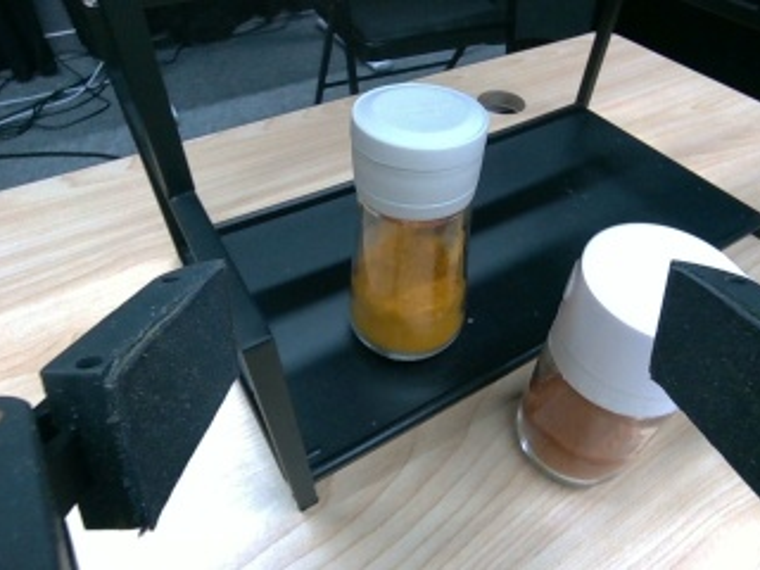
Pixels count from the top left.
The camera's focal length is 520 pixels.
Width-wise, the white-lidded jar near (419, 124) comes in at 4.9 cm.
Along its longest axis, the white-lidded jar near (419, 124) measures 13.8 cm.
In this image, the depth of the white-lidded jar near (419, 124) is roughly 20.3 cm.
